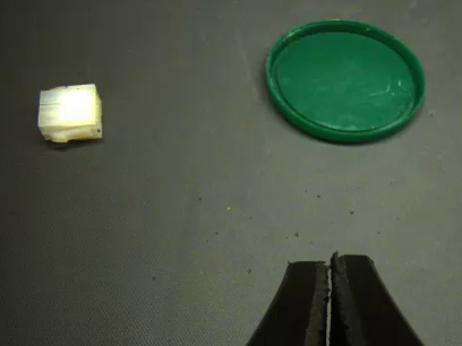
1. need distance the white terminal at (70, 114) to the green lid at (347, 80)
(in mm) Leave out the unit.
160
2. Width of the green lid please. (in mm) Leave out the unit.
97
